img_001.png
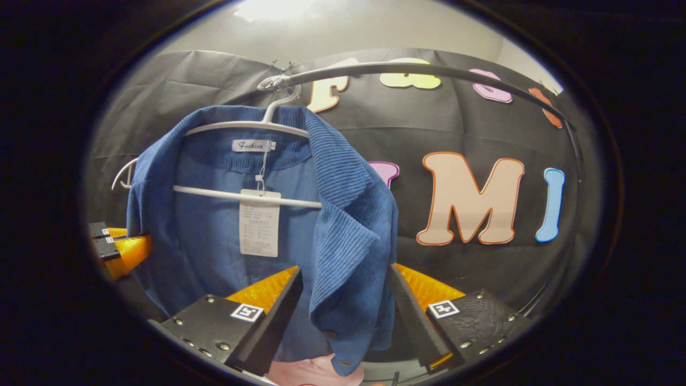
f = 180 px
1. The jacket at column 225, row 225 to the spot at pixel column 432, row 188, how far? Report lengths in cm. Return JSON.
{"value_cm": 49}
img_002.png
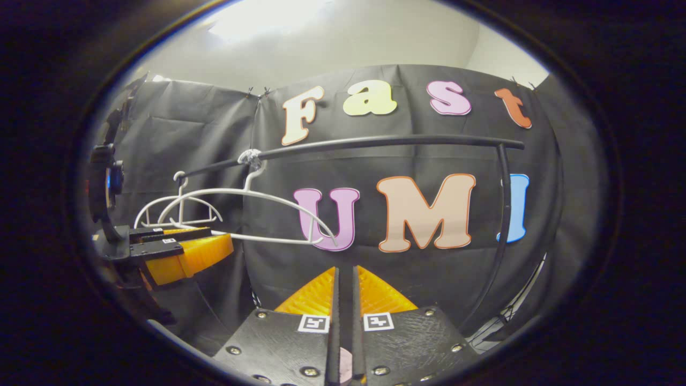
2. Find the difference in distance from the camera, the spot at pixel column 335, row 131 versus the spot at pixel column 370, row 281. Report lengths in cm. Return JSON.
{"value_cm": 59}
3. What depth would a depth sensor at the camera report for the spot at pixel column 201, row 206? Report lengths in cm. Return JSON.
{"value_cm": 55}
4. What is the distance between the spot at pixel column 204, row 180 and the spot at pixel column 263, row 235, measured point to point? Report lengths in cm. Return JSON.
{"value_cm": 41}
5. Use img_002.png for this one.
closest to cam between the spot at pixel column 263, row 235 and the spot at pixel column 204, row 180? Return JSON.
{"value": "spot at pixel column 204, row 180"}
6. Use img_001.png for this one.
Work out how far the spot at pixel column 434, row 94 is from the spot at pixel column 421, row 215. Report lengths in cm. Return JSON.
{"value_cm": 50}
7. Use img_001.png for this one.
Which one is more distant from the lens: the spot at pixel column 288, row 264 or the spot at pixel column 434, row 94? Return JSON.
{"value": "spot at pixel column 434, row 94"}
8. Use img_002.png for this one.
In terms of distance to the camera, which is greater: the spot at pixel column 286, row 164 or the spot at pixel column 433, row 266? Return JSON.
{"value": "spot at pixel column 286, row 164"}
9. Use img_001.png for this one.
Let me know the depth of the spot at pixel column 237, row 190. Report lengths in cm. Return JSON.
{"value_cm": 16}
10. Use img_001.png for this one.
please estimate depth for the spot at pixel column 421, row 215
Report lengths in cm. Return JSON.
{"value_cm": 47}
